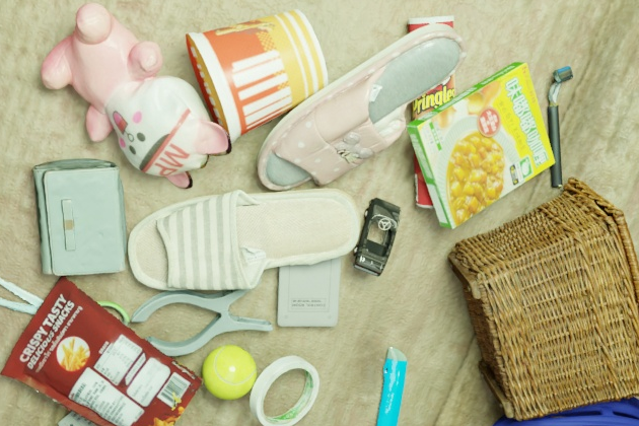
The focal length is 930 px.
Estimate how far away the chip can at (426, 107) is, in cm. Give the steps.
Opposite edges: (428, 17), (432, 208)
Real size parallel to the image plane ≈ 22.1 cm
Apparent size = √((432 - 428)² + (208 - 17)²) = 191 px
Depth = focal length × real size / apparent size = 930 × 22.1 / 191 = 107.6 cm
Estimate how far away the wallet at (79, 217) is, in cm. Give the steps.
Opposite edges: (79, 158), (79, 275)
Real size parallel to the image plane ≈ 13.3 cm
Apparent size = 275 - 158 = 117 px
Depth = focal length × real size / apparent size = 930 × 13.3 / 117 = 105.7 cm
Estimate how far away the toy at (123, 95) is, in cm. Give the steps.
Opposite edges: (81, 6), (220, 155)
Real size parallel to the image plane ≈ 22.1 cm
Apparent size = √((220 - 81)² + (155 - 6)²) = 204 px
Depth = focal length × real size / apparent size = 930 × 22.1 / 204 = 100.8 cm
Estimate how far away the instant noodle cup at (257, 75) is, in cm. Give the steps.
Opposite edges: (200, 90), (322, 50)
Real size parallel to the image plane ≈ 13.9 cm
Apparent size = √((322 - 200)² + (90 - 50)²) = 128 px
Depth = focal length × real size / apparent size = 930 × 13.9 / 128 = 101.0 cm
